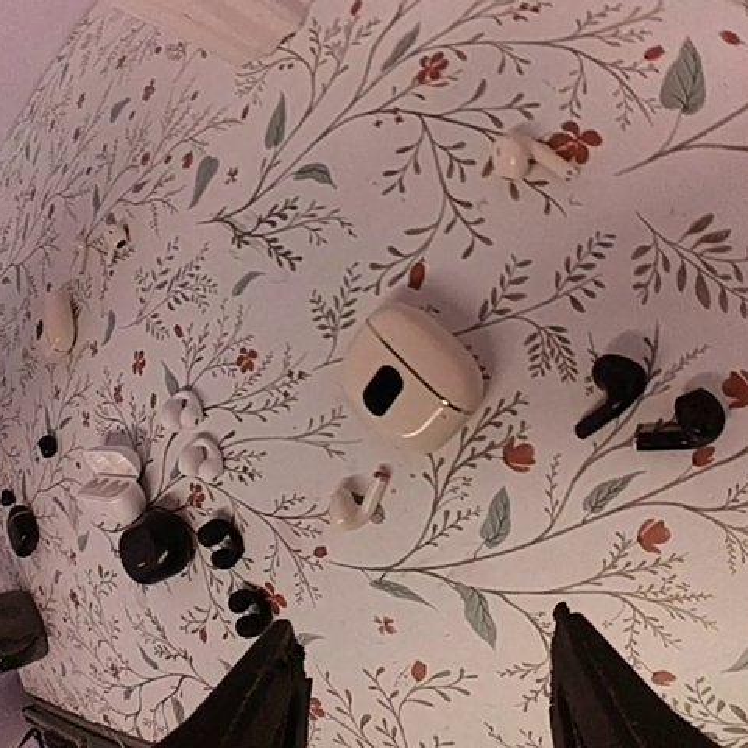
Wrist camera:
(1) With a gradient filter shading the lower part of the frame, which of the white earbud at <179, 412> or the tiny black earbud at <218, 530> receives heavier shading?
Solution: The tiny black earbud
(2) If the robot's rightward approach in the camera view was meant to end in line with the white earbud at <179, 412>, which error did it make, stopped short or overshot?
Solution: Overshot
